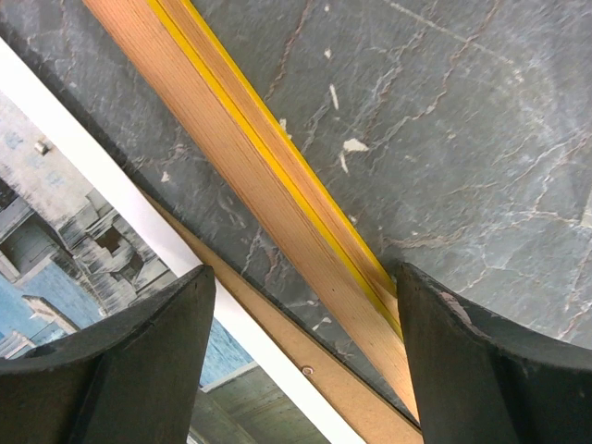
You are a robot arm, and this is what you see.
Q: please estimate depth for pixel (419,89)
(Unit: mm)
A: 124 mm
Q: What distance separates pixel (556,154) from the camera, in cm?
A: 12 cm
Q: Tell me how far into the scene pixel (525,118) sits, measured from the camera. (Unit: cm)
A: 12 cm
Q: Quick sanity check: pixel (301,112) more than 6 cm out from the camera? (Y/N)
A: Y
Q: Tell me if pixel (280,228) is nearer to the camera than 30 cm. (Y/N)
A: Y
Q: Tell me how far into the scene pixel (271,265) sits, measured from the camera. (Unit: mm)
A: 152 mm
